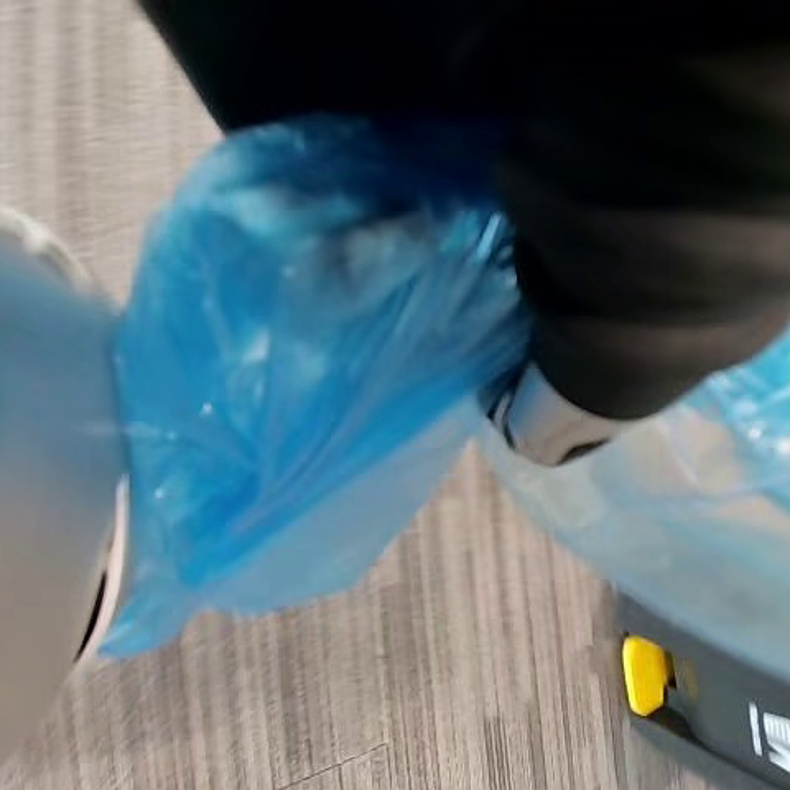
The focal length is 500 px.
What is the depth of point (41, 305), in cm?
8.3
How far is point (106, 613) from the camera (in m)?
0.10
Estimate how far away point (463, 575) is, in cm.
70.1
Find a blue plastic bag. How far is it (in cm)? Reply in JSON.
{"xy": [325, 313], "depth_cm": 8.1}
